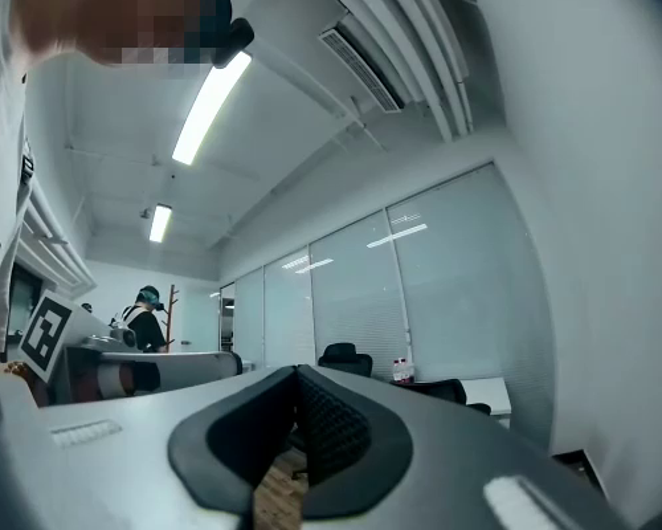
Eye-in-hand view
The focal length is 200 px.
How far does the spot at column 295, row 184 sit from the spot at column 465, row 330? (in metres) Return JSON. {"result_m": 2.74}
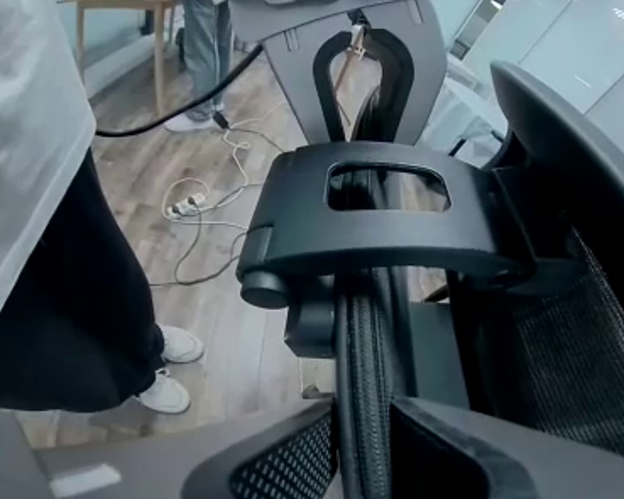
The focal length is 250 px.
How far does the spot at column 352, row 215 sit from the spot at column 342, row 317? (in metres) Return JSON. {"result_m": 0.04}
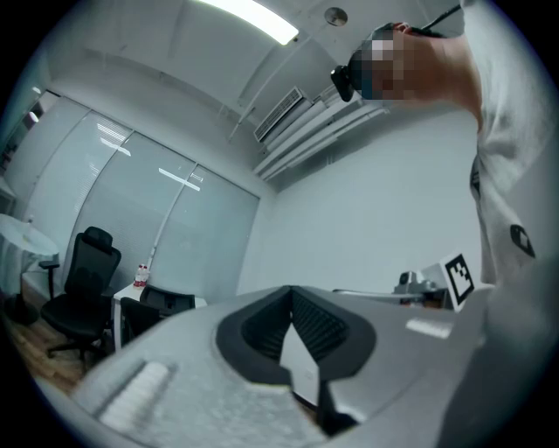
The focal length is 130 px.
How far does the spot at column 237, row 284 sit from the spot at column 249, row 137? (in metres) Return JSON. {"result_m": 2.38}
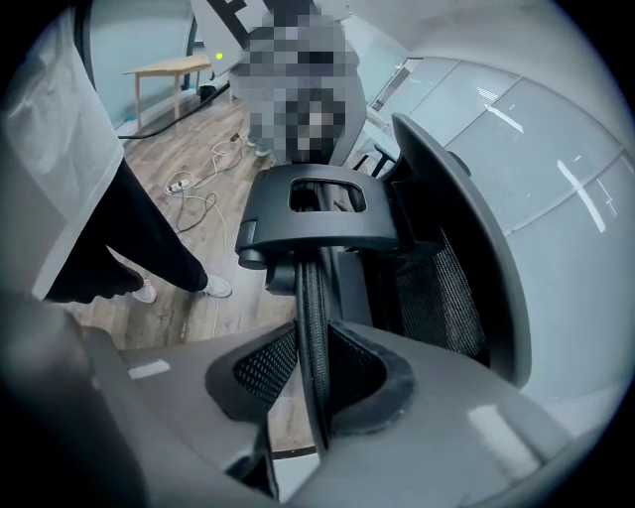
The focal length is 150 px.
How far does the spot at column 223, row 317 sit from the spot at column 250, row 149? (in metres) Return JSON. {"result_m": 1.53}
